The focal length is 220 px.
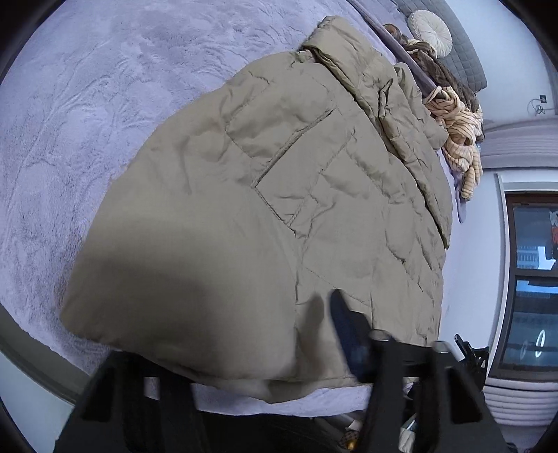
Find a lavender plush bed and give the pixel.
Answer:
(87,122)

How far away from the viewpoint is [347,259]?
0.161 meters

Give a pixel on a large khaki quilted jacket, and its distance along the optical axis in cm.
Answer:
(279, 174), 13.4 cm

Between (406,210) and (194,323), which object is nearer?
(194,323)

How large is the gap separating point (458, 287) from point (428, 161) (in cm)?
68.3

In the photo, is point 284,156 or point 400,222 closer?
point 284,156

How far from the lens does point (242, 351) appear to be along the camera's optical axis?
0.074 metres

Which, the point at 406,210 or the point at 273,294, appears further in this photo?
the point at 406,210

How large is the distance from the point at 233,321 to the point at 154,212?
0.050 meters

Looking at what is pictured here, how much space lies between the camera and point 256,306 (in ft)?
0.282

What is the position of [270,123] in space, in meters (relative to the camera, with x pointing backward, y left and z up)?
(-0.129, 0.007, 0.075)

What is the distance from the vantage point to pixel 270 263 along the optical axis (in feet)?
0.344

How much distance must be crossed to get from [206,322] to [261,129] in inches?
4.54

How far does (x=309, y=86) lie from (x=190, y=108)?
0.115 m

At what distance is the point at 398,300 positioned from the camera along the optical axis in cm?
20.4

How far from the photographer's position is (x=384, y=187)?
0.213 metres

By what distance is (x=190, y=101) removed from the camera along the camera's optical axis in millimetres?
115

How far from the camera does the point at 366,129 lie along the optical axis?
0.720 feet

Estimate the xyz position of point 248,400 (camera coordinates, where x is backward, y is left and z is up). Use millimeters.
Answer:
(-126, 25, -124)
